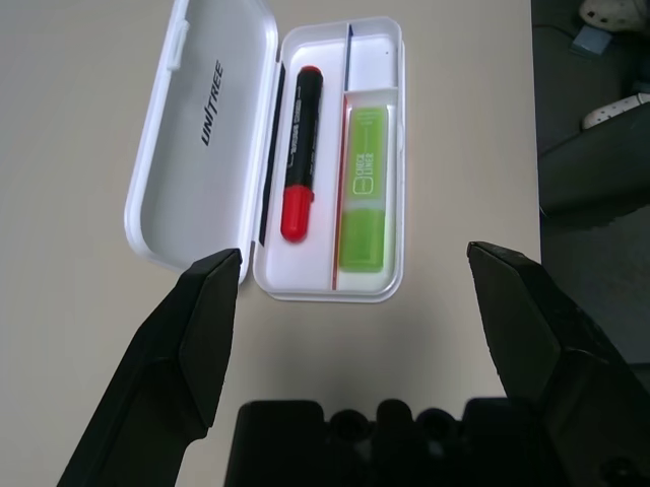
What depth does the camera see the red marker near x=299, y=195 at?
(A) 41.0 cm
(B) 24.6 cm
B
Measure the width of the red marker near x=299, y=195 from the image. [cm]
1.7 cm
